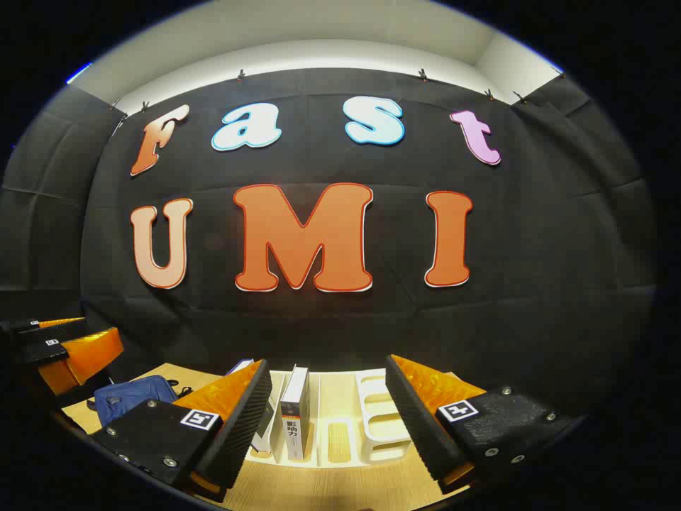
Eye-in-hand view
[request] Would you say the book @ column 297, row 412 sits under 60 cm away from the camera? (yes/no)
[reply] Yes
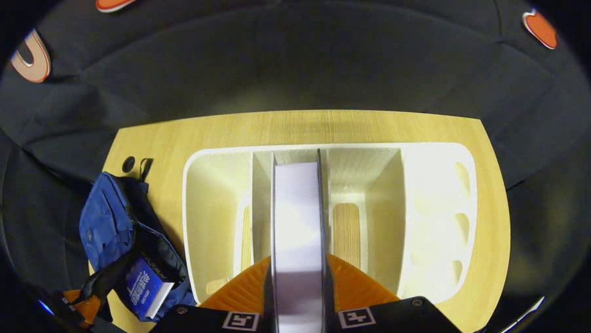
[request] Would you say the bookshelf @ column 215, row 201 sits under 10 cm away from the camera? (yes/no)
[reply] No
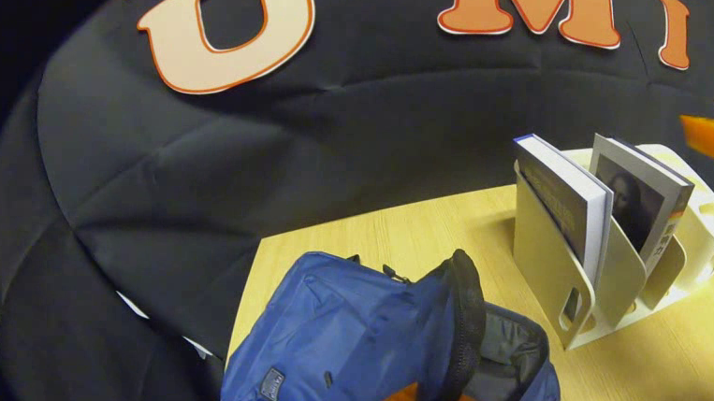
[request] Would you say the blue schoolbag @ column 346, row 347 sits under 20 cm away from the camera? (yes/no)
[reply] No
